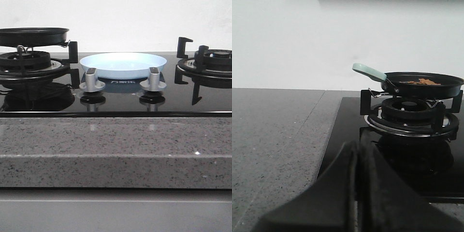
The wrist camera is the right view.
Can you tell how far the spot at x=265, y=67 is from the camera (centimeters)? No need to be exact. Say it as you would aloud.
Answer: Seventy-four centimetres
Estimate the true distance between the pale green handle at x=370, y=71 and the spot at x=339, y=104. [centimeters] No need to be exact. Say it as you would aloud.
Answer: Twenty-four centimetres
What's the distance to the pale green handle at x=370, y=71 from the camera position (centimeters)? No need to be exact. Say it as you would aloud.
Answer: Thirty-seven centimetres
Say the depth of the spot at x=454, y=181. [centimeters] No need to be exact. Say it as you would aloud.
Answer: Twenty-eight centimetres
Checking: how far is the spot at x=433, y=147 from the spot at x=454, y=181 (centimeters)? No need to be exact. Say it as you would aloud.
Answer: Nine centimetres
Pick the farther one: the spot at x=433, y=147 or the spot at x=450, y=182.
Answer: The spot at x=433, y=147
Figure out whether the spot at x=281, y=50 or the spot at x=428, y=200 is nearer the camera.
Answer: The spot at x=428, y=200
